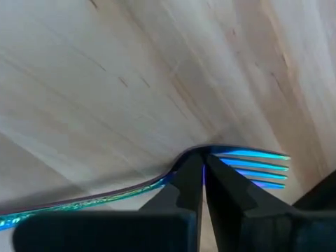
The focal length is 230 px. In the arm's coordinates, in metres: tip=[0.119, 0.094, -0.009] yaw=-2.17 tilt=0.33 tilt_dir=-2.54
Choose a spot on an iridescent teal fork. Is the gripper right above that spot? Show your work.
Iridescent teal fork: at (86, 203)
Spot straight below the gripper: (201, 157)
Gap right in the picture ~ -0.056 m
Gap up in the picture ~ -0.010 m
Picture right, in the arm's axes = (cos(yaw), sin(yaw)) = (cos(-2.17), sin(-2.17)) = (-0.564, -0.826)
Picture up, in the arm's axes = (-sin(yaw), cos(yaw)) = (0.826, -0.564)
Move = gap right * picture right + gap up * picture up = -0.056 * (-0.564, -0.826) + (-0.010) * (0.826, -0.564) = (0.023, 0.052) m
Target = tip + move = (0.119, 0.094) + (0.023, 0.052) = (0.142, 0.146) m
Length of the move = sqrt(0.023**2 + 0.052**2) = 0.057 m
Lined up (within 0.02 m)? 0.057 >= 0.02, so no
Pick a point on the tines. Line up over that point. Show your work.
Tines: at (257, 164)
Spot straight below the gripper: (201, 157)
Gap right in the picture ~ 0.035 m
Gap up in the picture ~ -0.012 m
Picture right, in the arm's axes = (cos(yaw), sin(yaw)) = (cos(-2.17), sin(-2.17)) = (-0.564, -0.826)
Picture up, in the arm's axes = (-sin(yaw), cos(yaw)) = (0.826, -0.564)
Move = gap right * picture right + gap up * picture up = 0.035 * (-0.564, -0.826) + (-0.012) * (0.826, -0.564) = (-0.030, -0.022) m
Target = tip + move = (0.119, 0.094) + (-0.030, -0.022) = (0.089, 0.072) m
Length of the move = sqrt((-0.030)**2 + (-0.022)**2) = 0.037 m
Lined up already (within 0.02 m)? 0.037 >= 0.02, so no
